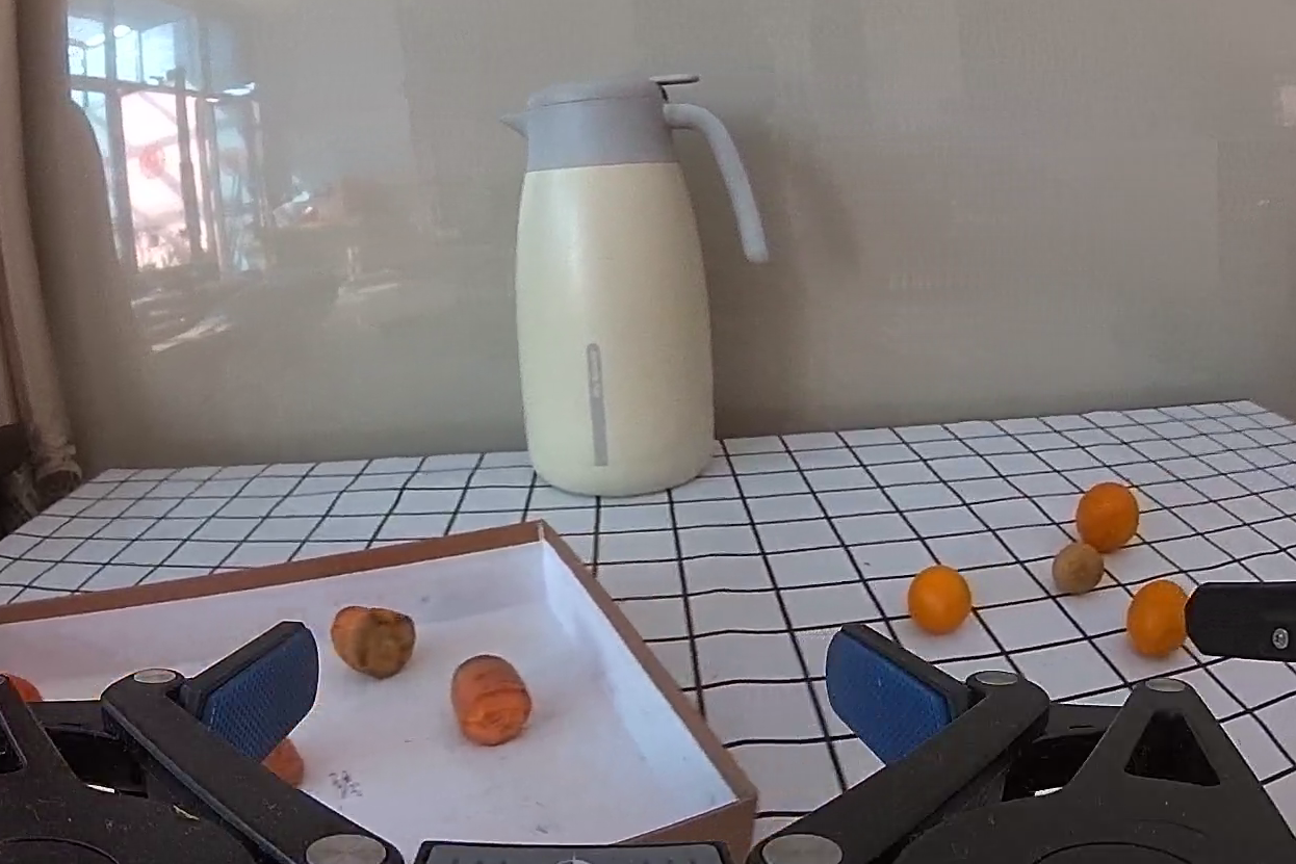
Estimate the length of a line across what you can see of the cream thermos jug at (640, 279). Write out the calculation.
True size ≈ 27.0 cm
Endpoints: (628, 77), (654, 491)
Size in pixels = sqrt((654 - 628)^2 + (491 - 77)^2) = 415 px
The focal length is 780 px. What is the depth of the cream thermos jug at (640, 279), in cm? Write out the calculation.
Distance from the camera = focal length * true size / size in pixels = 780 * 27.0 / 415 = 50.7 cm
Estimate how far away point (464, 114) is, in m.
0.585
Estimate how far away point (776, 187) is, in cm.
58.5
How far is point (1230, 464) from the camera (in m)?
0.449
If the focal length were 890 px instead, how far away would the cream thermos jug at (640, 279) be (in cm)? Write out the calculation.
Distance from the camera = focal length * true size / size in pixels = 890 * 27.0 / 415 = 57.9 cm
